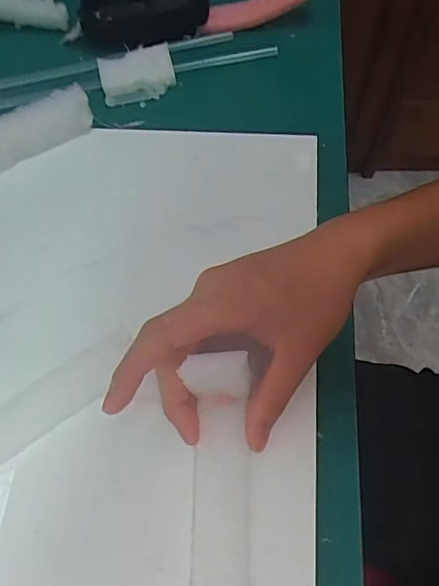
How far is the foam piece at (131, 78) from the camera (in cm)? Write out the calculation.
Endpoints: (100, 83), (173, 68)
Real span: about 6.2 cm
Span in the image = sqrt((173 - 100)^2 + (83 - 68)^2) = 75 px
Focal length: about 510 px
Distance from the camera = focal length * real span / span in the image = 510 * 6.2 / 75 = 42.2 cm
